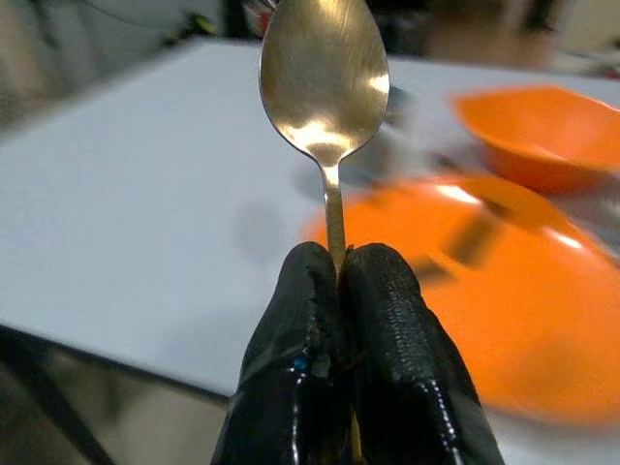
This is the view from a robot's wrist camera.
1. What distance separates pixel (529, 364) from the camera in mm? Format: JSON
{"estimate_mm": 212}
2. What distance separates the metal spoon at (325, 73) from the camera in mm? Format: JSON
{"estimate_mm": 122}
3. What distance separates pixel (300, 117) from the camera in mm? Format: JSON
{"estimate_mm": 122}
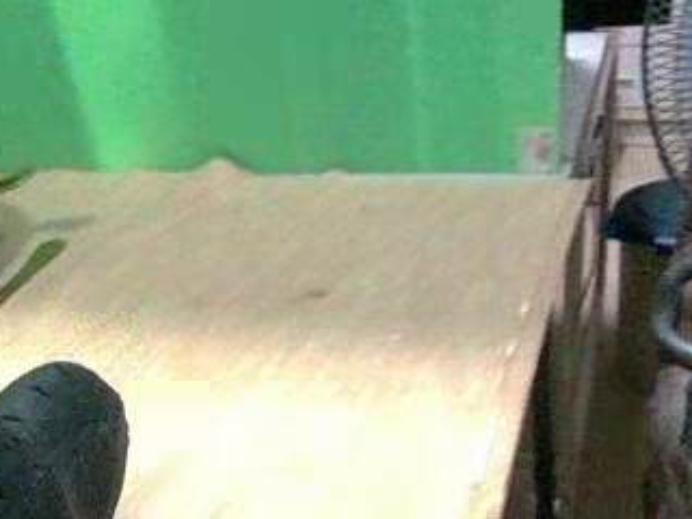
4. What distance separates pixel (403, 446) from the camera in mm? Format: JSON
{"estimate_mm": 316}
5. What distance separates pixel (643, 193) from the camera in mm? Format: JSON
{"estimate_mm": 1012}
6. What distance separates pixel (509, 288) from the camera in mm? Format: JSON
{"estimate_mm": 414}
